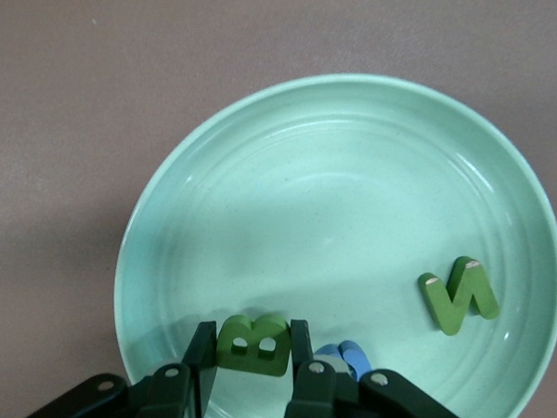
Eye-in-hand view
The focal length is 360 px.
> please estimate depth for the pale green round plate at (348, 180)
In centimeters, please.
17.0
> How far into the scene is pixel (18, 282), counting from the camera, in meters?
0.173
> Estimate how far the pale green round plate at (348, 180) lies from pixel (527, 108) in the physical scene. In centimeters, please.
9.6
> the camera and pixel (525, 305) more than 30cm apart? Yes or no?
no
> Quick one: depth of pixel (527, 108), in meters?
0.175
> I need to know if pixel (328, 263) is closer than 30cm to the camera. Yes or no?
yes
